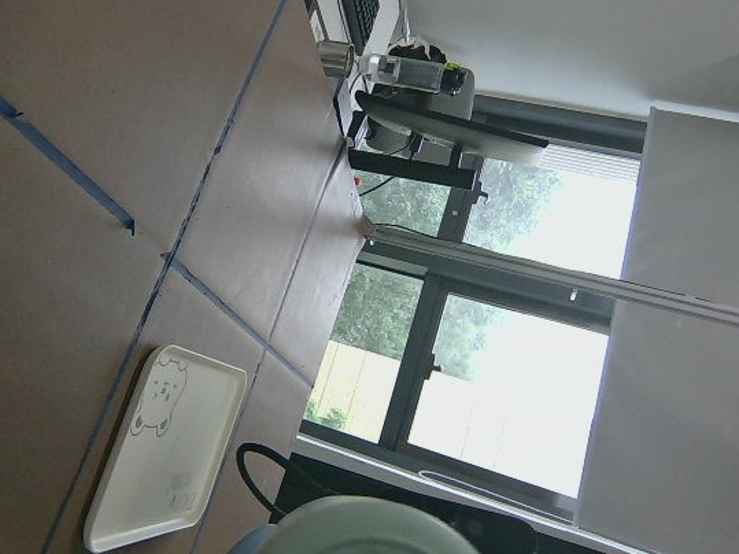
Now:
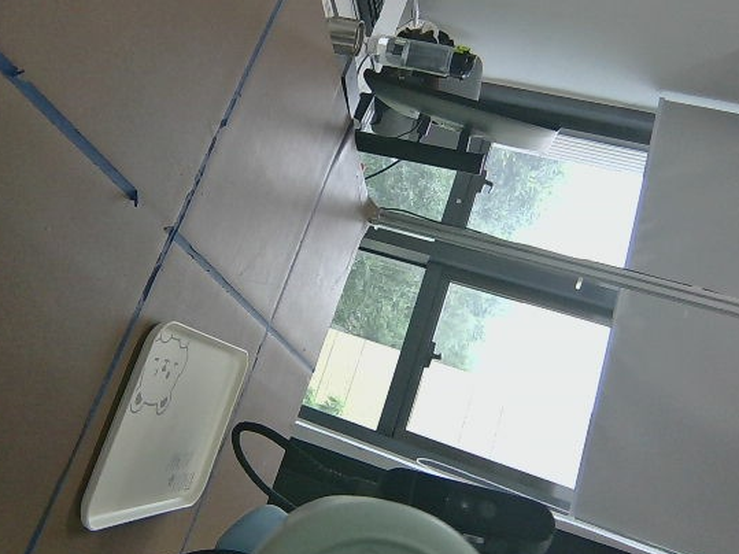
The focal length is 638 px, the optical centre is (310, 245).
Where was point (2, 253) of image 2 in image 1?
[4, 286]
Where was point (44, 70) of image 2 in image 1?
[42, 110]
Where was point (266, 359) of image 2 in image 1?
[265, 378]
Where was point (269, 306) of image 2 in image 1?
[266, 325]
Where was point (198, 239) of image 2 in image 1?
[194, 263]
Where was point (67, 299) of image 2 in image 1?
[68, 328]
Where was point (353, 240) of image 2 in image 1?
[349, 256]
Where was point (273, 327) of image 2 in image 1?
[271, 345]
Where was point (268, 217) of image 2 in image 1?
[263, 238]
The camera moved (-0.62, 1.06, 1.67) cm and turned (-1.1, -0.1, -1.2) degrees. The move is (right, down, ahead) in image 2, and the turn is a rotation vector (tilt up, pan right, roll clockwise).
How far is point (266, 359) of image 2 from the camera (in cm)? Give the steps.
In image 1: (265, 378)
Lens distortion: small
Without the rotation = (265, 378) rotated by (1.1, 0.1, 1.2) degrees = (264, 364)
Shift in y = 364 − 359 = 5 px, too small to triangulate
Depth ≈ 106.1 cm
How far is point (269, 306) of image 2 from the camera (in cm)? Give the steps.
In image 1: (266, 325)
Lens distortion: small
Without the rotation = (266, 325) rotated by (1.1, 0.1, 1.2) degrees = (266, 312)
Shift in y = 312 − 306 = 6 px, too small to triangulate
Depth ≈ 99.9 cm
